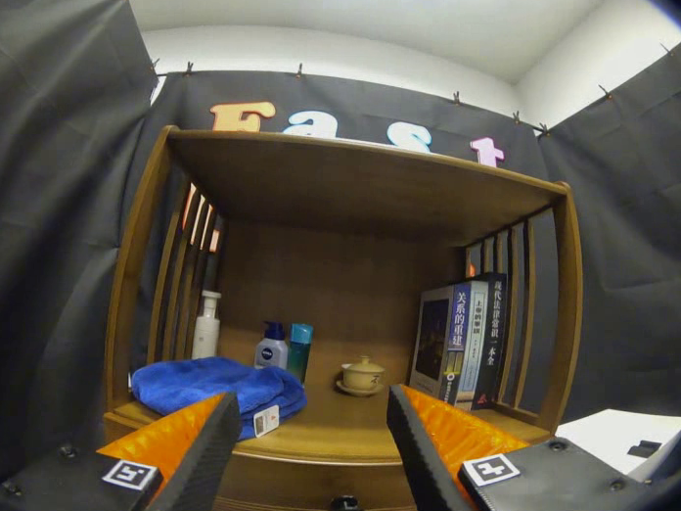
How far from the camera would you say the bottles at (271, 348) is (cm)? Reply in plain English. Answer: Looks like 62.0 cm.
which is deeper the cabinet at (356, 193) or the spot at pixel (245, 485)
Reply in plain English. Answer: The cabinet at (356, 193) is further away.
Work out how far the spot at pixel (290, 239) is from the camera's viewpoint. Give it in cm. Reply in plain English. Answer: Close to 77.5 cm.
